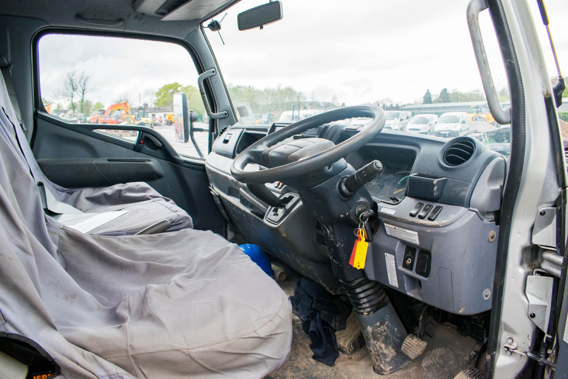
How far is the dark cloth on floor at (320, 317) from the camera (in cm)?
175.4
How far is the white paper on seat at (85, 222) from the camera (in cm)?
181.8
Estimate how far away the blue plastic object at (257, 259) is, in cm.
227.9
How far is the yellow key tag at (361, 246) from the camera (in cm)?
121.7
